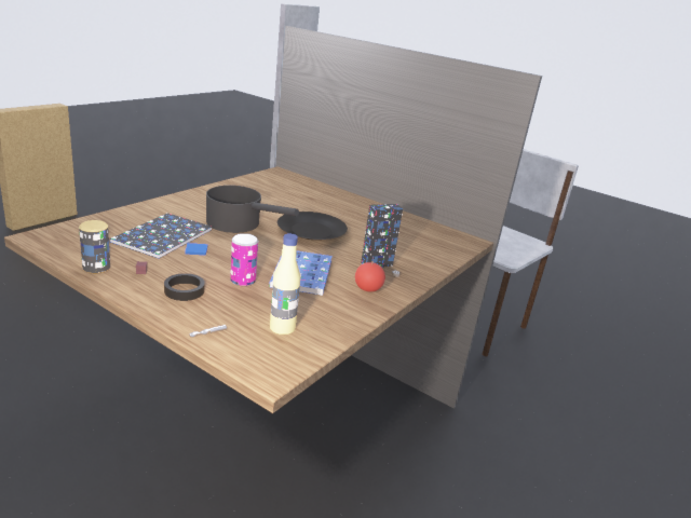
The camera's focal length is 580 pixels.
Q: Need depth of the surface at (x=286, y=69) from the camera.
A: 2.25 metres
Q: How far does the can at pixel (x=244, y=259) lie from the point of view of this shot?
A: 1.45 metres
Q: How far into the scene is the bottle at pixel (x=285, y=289), counting from the camera?
A: 1.26 metres
Q: Which sits closer to the camera, the surface at (x=324, y=239) or the surface at (x=258, y=187), in this frame?
A: The surface at (x=324, y=239)
Q: Let me know the depth of the surface at (x=34, y=399).
A: 2.03 metres
